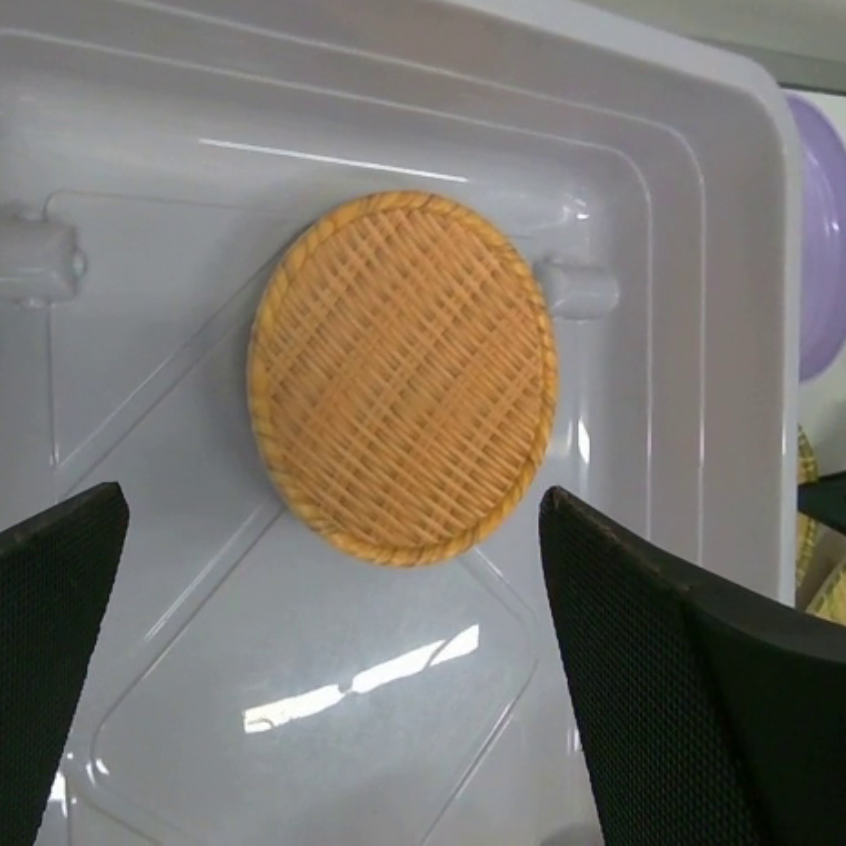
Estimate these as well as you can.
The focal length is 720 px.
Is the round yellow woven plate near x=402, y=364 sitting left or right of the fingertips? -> Looks like right.
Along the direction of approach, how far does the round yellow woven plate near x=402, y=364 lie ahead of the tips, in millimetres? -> It's 157 mm.
